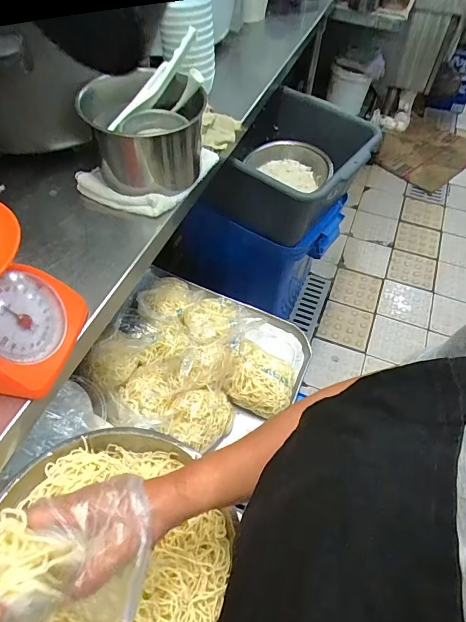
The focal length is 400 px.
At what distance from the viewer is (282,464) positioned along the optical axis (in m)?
0.277

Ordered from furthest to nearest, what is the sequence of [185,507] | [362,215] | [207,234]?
[362,215] > [207,234] > [185,507]

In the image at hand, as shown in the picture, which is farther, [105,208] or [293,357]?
[293,357]

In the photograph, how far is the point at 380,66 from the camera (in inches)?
59.50

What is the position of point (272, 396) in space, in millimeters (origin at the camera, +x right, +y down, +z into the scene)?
(70, 151, 709)

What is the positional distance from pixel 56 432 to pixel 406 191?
2068mm

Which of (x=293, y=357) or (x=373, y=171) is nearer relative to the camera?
(x=293, y=357)

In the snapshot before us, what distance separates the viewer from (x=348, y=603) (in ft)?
0.538

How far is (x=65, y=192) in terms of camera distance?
0.678 meters

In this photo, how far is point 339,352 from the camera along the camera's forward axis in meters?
1.502

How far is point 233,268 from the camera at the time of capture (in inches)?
59.32

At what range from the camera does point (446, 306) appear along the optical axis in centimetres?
164.0

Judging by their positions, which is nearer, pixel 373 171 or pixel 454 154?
pixel 373 171

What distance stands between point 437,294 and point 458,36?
1286 mm

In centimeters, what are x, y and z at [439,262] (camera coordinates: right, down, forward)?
(91.9, -21.5, 178.7)

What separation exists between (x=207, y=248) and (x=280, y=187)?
0.593m

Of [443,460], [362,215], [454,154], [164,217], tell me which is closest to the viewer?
[443,460]

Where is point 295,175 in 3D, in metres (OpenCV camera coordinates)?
(0.166, -0.362, 1.069)

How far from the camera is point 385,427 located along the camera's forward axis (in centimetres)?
21.2

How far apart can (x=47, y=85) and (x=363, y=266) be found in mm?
1416

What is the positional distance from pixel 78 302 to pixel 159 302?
9.81 inches

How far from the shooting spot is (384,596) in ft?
0.507

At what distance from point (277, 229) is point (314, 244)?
11.8cm
